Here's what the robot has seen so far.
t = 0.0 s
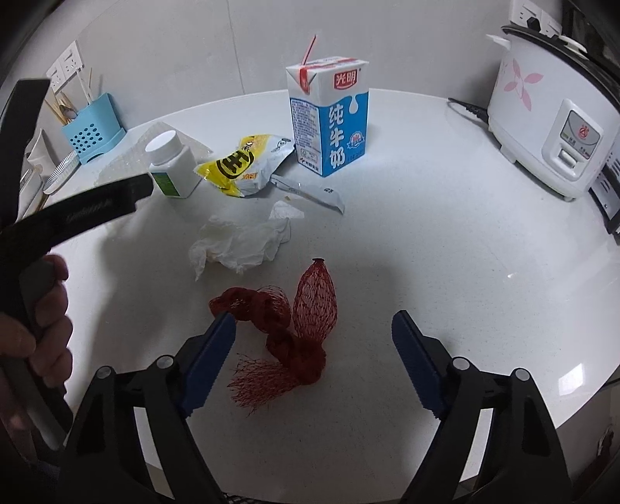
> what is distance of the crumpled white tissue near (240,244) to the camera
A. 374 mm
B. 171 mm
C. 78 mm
B
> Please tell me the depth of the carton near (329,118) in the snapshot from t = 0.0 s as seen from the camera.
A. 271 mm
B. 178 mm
B
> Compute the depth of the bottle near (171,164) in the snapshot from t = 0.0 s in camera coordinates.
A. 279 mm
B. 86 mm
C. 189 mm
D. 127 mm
C
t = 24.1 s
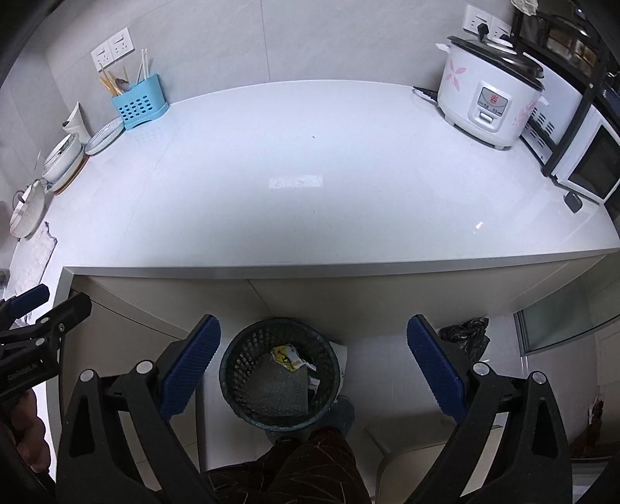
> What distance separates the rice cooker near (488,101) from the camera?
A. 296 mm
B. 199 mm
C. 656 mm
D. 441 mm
A
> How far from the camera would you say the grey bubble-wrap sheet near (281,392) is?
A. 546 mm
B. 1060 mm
A
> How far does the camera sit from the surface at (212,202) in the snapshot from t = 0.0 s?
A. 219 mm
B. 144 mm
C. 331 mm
A
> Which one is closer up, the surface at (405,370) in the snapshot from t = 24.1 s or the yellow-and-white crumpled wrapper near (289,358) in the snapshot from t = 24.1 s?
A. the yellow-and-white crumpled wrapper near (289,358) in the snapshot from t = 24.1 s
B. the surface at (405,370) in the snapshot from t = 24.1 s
A
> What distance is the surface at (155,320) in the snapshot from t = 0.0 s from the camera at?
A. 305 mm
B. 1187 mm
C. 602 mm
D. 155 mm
D
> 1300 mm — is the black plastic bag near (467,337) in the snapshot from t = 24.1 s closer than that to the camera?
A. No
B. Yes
B
